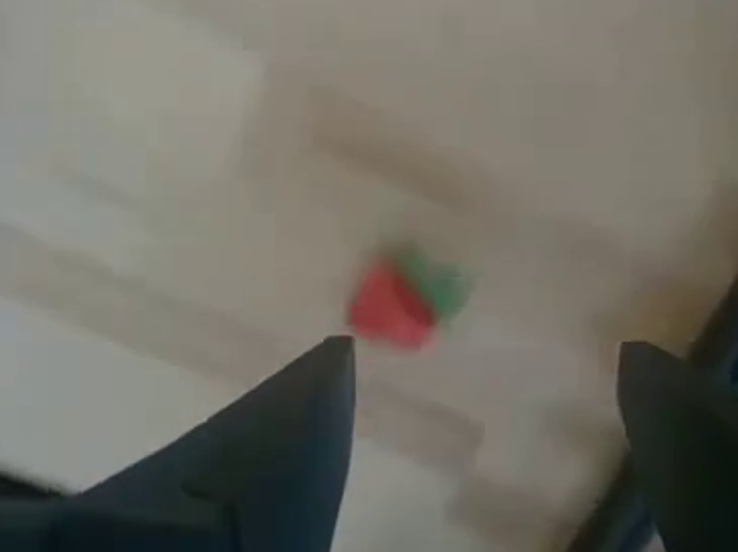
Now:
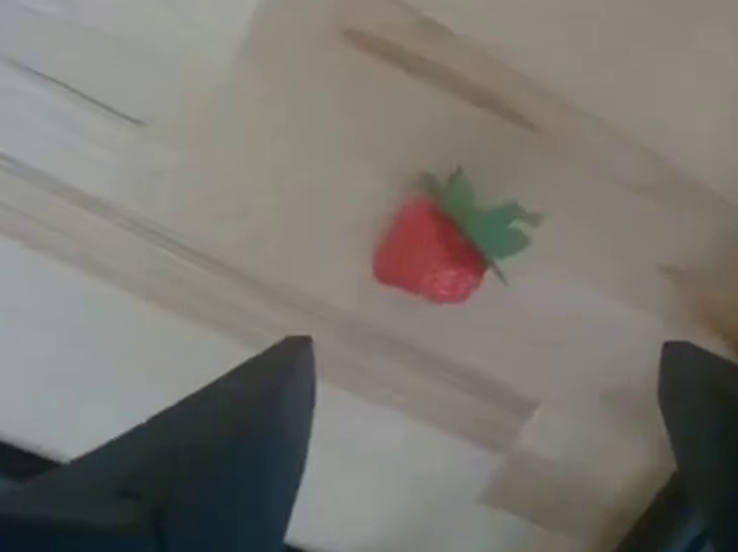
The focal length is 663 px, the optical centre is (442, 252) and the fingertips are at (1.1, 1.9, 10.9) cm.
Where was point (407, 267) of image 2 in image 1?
[372, 323]
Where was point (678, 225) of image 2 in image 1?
[594, 279]
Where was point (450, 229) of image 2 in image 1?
[407, 291]
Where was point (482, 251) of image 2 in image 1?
[433, 308]
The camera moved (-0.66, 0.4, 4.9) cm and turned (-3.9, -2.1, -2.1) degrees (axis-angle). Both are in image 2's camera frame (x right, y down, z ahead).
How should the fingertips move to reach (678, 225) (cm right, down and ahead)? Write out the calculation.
Match in image 1: (594, 279)
Lens distortion: small
With the camera's turn undone = (594, 279) rotated by (3.9, 2.1, 2.1) degrees = (619, 240)
Shift in x = 619 − 678 = -59 px
Pixels from centre = 619 − 442 = 177 px
Depth = (focal length × move right − pixels from centre × move ahead) / shift = (663 × (-0.66) − 177 × 4.9) / (-59) = (-437.58 − 867.3) / (-59) = -1304.88 / (-59) = 22.1 cm
Right of the camera = (x − centre x) × depth / focal length = (678 − 442) × 22.1 / 663 = 7.9 cm
Down from the camera = (y − centre y) × depth / focal length = (225 − 252) × 22.1 / 663 = -0.9 cm
From the fingertips = (right, down, depth) − fingertips = (7.9, -0.9, 22.1) − (1.1, 1.9, 10.9) = (6.8, -2.8, 11.2) cm
Between the fingers? no
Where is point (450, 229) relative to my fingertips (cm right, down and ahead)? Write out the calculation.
Match in image 1: (407, 291)
Lens distortion: small
With the camera's turn undone = (407, 291) rotated by (3.9, 2.1, 2.1) degrees = (431, 245)
Shift in x = 431 − 450 = -19 px
Pixels from centre = 431 − 442 = -11 px
Depth = (focal length × move right − pixels from centre × move ahead) / shift = (663 × (-0.66) − (-11) × 4.9) / (-19) = (-437.58 − (-53.9)) / (-19) = -383.68 / (-19) = 20.2 cm
Right of the camera = (x − centre x) × depth / focal length = (450 − 442) × 20.2 / 663 = 0.2 cm
Down from the camera = (y − centre y) × depth / focal length = (229 − 252) × 20.2 / 663 = -0.7 cm
From the fingertips = (right, down, depth) − fingertips = (0.2, -0.7, 20.2) − (1.1, 1.9, 10.9) = (-0.9, -2.6, 9.3) cm
Between the fingers? no
